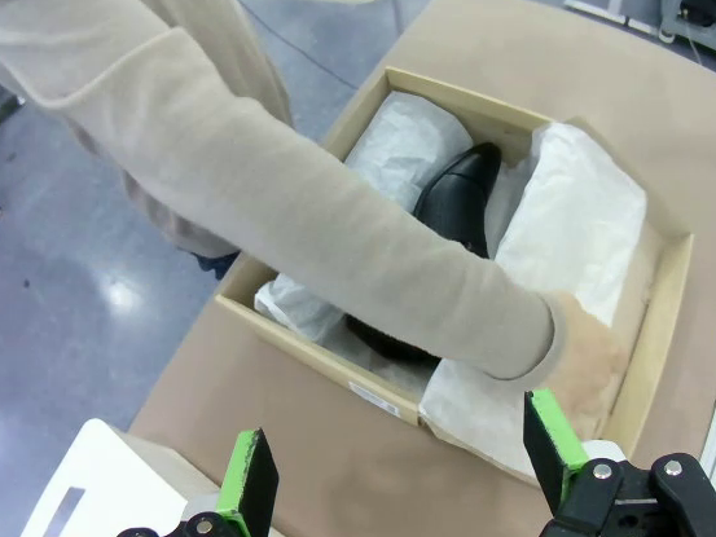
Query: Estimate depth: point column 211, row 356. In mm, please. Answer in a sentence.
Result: The z-distance from the camera to point column 211, row 356 is 530 millimeters.
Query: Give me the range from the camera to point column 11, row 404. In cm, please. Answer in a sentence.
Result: From where the picture was taken, point column 11, row 404 is about 162.4 centimeters away.
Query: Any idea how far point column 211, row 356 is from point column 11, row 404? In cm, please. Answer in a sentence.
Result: Measured point to point, point column 211, row 356 and point column 11, row 404 are 182.0 centimeters apart.
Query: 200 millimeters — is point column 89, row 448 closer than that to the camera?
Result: no
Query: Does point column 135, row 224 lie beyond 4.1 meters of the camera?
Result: no
